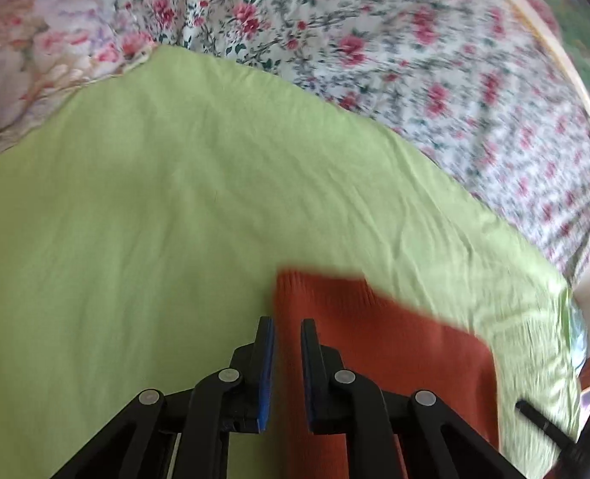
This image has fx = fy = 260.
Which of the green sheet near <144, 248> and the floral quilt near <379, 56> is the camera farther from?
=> Ranking the green sheet near <144, 248> and the floral quilt near <379, 56> by depth, the farther comes out as the floral quilt.
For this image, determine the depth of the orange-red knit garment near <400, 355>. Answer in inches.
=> From where the picture was taken, the orange-red knit garment near <400, 355> is about 6.3 in away.
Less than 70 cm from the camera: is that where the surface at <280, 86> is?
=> Yes.
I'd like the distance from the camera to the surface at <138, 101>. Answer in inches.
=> The distance from the camera to the surface at <138, 101> is 8.7 in.
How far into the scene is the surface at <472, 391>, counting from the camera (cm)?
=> In camera coordinates, the surface at <472, 391> has a depth of 16.9 cm.
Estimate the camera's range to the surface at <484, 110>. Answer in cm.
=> The camera sees the surface at <484, 110> at a depth of 29.3 cm.
